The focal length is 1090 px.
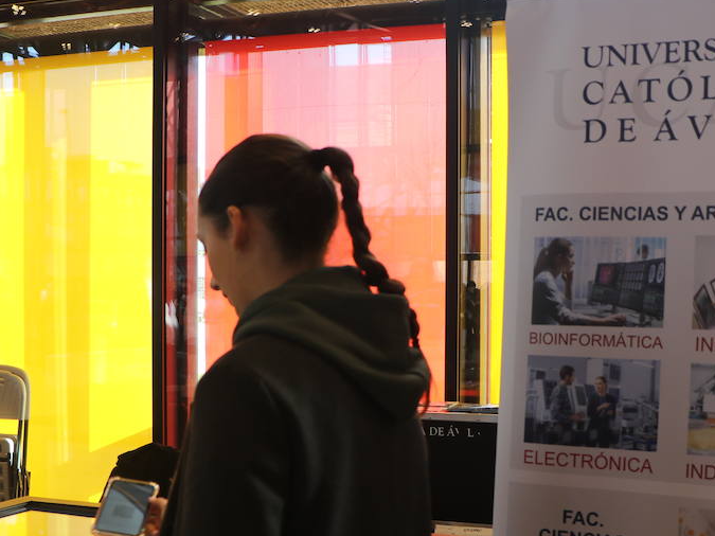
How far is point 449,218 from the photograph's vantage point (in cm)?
453

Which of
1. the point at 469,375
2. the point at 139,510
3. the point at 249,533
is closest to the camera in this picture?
the point at 249,533

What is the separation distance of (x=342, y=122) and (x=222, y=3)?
799mm

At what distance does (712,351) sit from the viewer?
1915 mm

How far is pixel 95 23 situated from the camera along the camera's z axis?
5295 millimetres

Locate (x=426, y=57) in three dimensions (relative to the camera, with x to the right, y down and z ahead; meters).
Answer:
(0.30, -0.90, 4.76)

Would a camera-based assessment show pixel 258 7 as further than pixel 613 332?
Yes

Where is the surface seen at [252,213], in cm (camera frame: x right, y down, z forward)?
(-14, -7, 141)

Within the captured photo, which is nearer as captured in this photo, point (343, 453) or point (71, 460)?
point (343, 453)

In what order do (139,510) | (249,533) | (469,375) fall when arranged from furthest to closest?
(469,375)
(139,510)
(249,533)

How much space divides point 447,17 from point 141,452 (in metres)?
2.86

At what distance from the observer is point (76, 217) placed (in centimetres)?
529

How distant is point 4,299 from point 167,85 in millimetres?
1428

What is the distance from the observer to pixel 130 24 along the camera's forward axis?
522cm

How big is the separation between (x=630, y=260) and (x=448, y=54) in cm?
266

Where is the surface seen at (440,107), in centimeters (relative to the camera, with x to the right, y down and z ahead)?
(35, -68, 470)

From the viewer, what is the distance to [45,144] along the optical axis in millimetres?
5407

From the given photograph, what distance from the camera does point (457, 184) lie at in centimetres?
449

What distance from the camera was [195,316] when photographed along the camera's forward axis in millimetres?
5014

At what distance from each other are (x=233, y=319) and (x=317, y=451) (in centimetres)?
370

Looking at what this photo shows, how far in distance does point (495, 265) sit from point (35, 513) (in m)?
2.23

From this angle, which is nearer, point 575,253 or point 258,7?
point 575,253

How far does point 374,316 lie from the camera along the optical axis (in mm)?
1424
